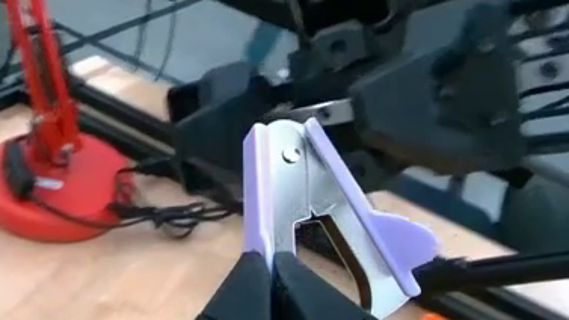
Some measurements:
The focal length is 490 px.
Question: i need the depth for the spot at pixel <171, 14>
Answer: Roughly 322.5 cm from the viewpoint.

Question: How far is the spot at pixel <183, 307> from where the picture was taken?
Answer: 40.3 cm, roughly.

Question: closer to camera: the spot at pixel <2, 272> or the spot at pixel <82, 21>?
Answer: The closer one is the spot at pixel <2, 272>.

Question: i need the depth for the spot at pixel <165, 178>
Answer: 52.3 cm or so.

